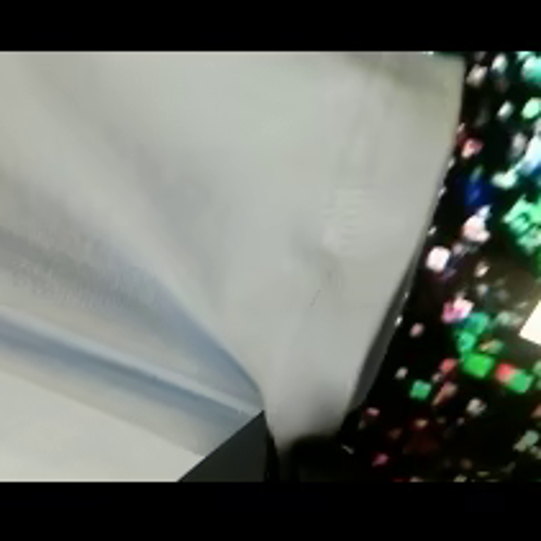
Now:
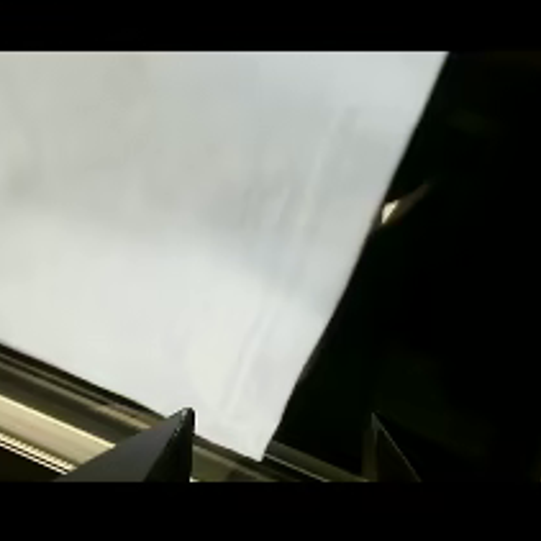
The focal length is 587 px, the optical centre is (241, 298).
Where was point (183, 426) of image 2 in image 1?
on the gripper
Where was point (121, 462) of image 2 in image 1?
on the gripper
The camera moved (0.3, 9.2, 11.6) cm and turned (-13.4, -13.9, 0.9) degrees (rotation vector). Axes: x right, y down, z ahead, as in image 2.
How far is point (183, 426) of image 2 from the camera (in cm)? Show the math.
Match in image 1: it moves with the camera, so can't triangulate
Depth: about 15.4 cm
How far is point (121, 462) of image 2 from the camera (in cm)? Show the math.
Match in image 1: it moves with the camera, so can't triangulate
Depth: about 12.2 cm
